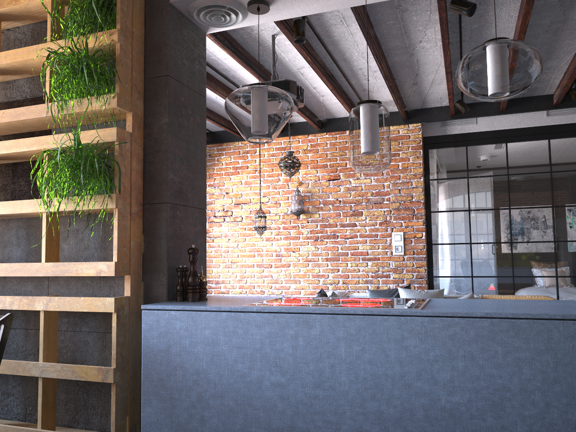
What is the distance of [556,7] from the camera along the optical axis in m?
3.40

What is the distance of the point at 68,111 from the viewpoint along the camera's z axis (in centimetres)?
255

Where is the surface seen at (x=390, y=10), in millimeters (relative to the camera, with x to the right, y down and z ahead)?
(699, -1426, 3415)

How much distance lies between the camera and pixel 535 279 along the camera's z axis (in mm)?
5386

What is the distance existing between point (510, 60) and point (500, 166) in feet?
12.5

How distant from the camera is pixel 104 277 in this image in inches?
105

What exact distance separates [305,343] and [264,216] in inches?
156

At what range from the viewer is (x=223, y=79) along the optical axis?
4673 millimetres

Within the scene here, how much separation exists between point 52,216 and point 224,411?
4.44 feet

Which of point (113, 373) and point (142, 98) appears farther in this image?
point (142, 98)

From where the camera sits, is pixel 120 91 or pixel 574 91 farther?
pixel 574 91

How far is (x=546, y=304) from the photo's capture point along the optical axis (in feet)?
6.82

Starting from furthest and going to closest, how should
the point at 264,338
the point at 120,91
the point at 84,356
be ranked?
the point at 84,356, the point at 120,91, the point at 264,338

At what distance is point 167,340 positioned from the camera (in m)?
2.26

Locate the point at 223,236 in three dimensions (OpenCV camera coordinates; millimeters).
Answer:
(-833, 224, 6455)

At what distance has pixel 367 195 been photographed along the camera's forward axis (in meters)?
5.86

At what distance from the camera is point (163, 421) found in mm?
2241

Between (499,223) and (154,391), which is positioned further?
(499,223)

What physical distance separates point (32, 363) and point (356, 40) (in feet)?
10.2

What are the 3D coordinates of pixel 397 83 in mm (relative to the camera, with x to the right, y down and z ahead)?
(1063, -1318, 4846)

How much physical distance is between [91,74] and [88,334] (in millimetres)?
1346

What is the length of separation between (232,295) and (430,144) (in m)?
3.04

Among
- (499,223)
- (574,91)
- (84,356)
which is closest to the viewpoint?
(84,356)
